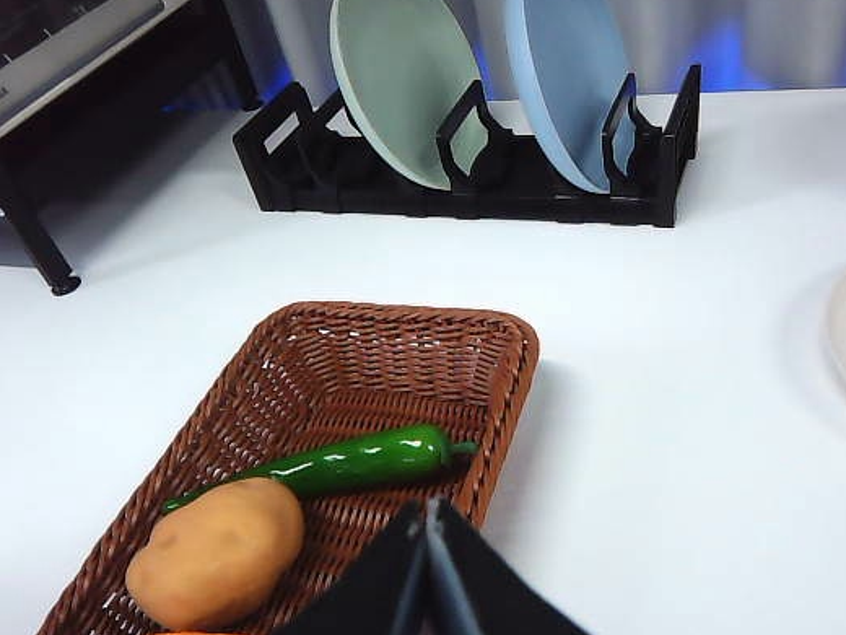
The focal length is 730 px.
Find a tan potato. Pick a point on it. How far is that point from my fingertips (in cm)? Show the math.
Where the fingertips would meet: at (427, 518), depth ≈ 13.4 cm
Tan potato: at (213, 559), depth ≈ 35.5 cm
Forward = object depth − fingertip depth = 35.5 − 13.4 = 22.1 cm
Right of the fingertips ≈ -10.3 cm
Down from the fingertips ≈ 6.2 cm
Distance = √(forward² + right² + down²) = √(22.1² + (-10.3)² + 6.2²) = 25.2 cm
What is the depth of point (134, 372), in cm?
58.6
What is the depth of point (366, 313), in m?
0.474
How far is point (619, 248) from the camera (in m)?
0.581
